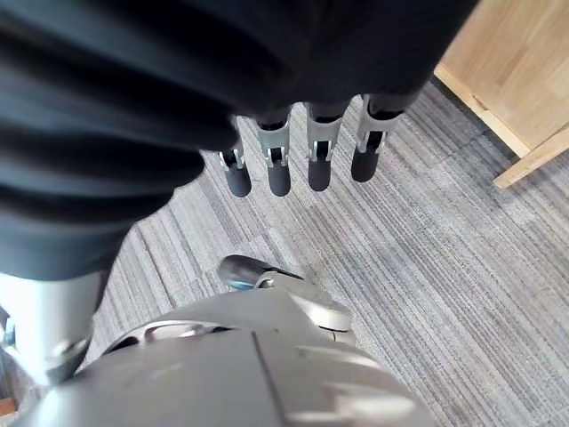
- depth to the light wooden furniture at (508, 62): 364mm
